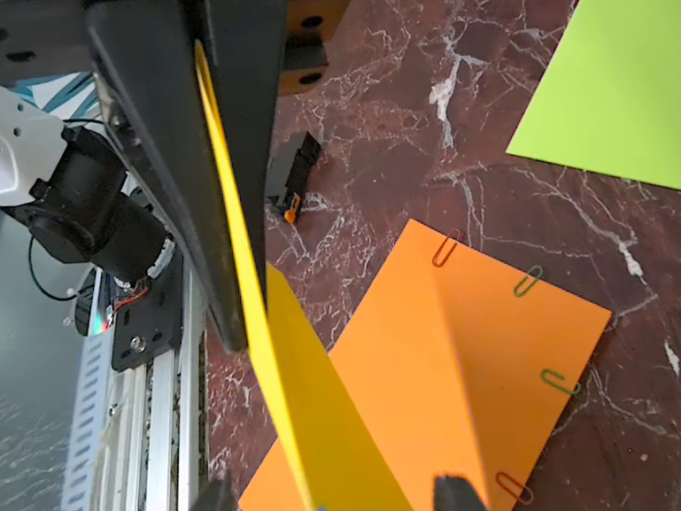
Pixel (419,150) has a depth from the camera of 459 millimetres.
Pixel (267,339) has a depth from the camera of 130 millimetres.
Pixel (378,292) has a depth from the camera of 421 millimetres.
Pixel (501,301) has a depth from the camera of 369 millimetres.
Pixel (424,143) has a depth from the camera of 459 millimetres.
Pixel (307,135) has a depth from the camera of 507 millimetres.
